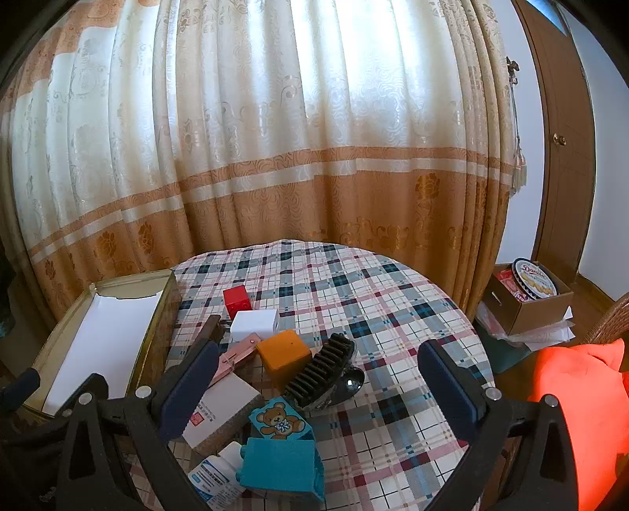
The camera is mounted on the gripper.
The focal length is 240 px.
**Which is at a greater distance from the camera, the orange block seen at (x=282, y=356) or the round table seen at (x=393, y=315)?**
The round table

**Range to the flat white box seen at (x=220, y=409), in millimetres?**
159 millimetres

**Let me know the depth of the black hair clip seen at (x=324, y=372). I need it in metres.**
0.173 metres

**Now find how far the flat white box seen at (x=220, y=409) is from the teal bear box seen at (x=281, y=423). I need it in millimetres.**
54 millimetres

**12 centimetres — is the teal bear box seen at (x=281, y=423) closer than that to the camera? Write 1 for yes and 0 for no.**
0

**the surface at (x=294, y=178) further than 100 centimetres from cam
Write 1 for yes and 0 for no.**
0

